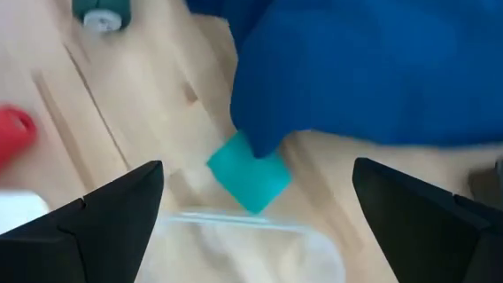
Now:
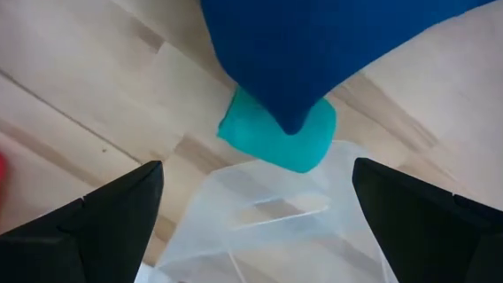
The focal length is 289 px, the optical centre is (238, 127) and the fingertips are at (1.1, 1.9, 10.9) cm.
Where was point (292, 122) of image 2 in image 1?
[262, 149]
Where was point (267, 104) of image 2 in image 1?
[249, 134]
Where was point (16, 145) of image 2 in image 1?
[52, 126]
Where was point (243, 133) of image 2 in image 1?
[225, 162]
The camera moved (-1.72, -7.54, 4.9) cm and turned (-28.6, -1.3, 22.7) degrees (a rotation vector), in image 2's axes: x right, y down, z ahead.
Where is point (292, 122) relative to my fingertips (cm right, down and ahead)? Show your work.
In image 1: (262, 149)
Lens distortion: small
Corrected for the turn = (262, 149) rotated by (28.6, 1.3, -22.7) degrees = (248, -13)
Disparity in y = -13 − 122 = -135 px
Pixels from centre = -13 − 127 = -140 px
Depth = (focal length × move down − pixels from centre × move ahead) ÷ disparity = (289 × (-7.54) − (-140) × 4.9) ÷ (-135) = (-2179.06 − (-686)) ÷ (-135) = -1493.06 ÷ (-135) = 11.1 cm
Right of the camera = (x − centre x) × depth ÷ focal length = (292 − 238) × 11.1 ÷ 289 = 2.1 cm
Down from the camera = (y − centre y) × depth ÷ focal length = (122 − 127) × 11.1 ÷ 289 = -0.2 cm
Offset = (right, down, depth) − fingertips = (2.1, -0.2, 11.1) − (1.1, 1.9, 10.9) = (1.0, -2.1, 0.2) cm
If I closed now, would that point be between the fingertips? no
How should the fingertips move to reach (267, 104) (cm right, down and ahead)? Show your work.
In image 1: (249, 134)
Lens distortion: small
Corrected for the turn = (249, 134) rotated by (28.6, 1.3, -22.7) degrees = (228, -25)
Disparity in y = -25 − 104 = -129 px
Pixels from centre = -25 − 127 = -152 px
Depth = (focal length × move down − pixels from centre × move ahead) ÷ disparity = (289 × (-7.54) − (-152) × 4.9) ÷ (-129) = (-2179.06 − (-744.8)) ÷ (-129) = -1434.26 ÷ (-129) = 11.1 cm
Right of the camera = (x − centre x) × depth ÷ focal length = (267 − 238) × 11.1 ÷ 289 = 1.1 cm
Down from the camera = (y − centre y) × depth ÷ focal length = (104 − 127) × 11.1 ÷ 289 = -0.9 cm
Offset = (right, down, depth) − fingertips = (1.1, -0.9, 11.1) − (1.1, 1.9, 10.9) = (0.0, -2.8, 0.2) cm
If I closed now, would that point be between the fingertips? no
